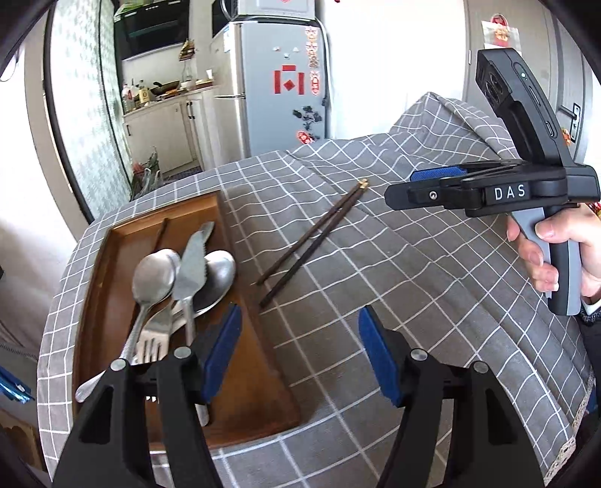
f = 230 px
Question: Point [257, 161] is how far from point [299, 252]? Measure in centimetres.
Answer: 25.3

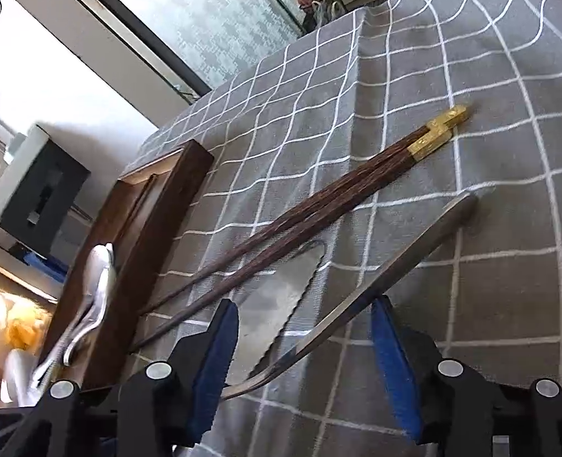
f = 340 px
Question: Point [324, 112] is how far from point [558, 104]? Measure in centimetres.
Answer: 15.2

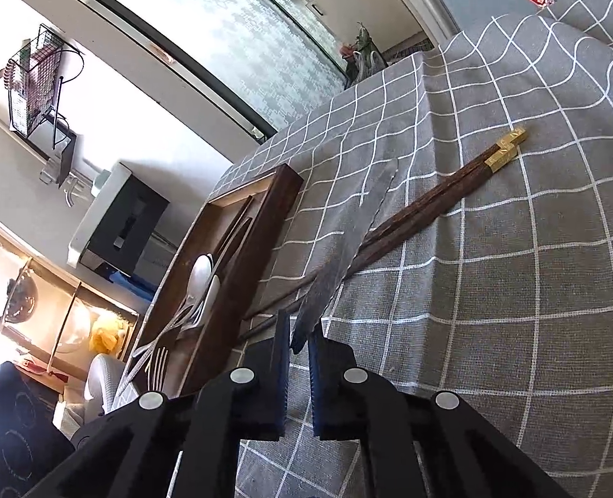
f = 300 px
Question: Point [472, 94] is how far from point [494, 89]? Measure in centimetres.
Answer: 2.0

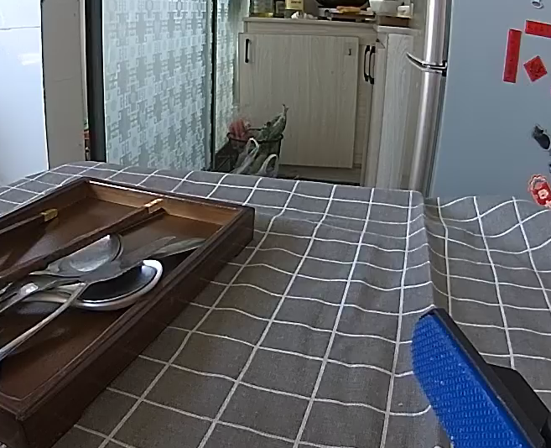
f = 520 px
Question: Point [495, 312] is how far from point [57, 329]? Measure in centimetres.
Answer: 28.8

